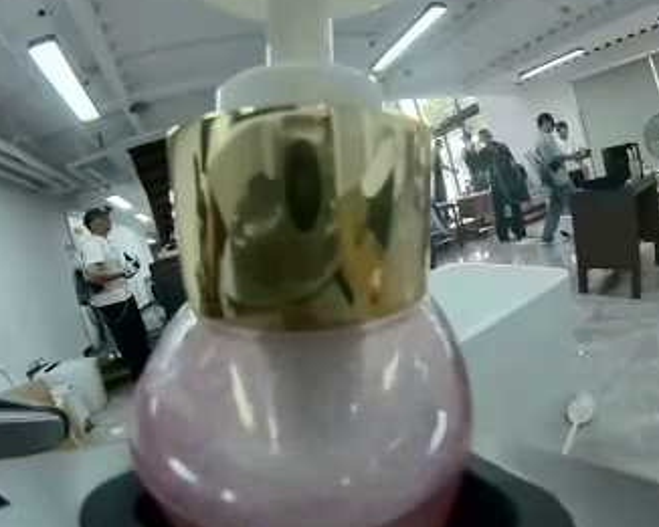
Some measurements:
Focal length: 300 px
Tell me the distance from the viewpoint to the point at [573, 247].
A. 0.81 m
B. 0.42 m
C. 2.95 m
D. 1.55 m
C
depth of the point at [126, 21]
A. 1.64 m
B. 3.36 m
A
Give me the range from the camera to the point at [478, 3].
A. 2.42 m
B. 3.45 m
A
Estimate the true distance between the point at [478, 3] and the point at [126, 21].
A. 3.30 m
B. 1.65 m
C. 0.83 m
A
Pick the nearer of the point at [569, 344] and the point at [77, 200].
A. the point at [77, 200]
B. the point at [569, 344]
B
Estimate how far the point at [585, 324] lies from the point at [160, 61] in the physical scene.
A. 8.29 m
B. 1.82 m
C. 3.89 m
C
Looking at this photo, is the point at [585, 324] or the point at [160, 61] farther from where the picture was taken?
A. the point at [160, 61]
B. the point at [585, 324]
A
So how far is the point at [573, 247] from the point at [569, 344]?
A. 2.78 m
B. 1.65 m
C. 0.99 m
A
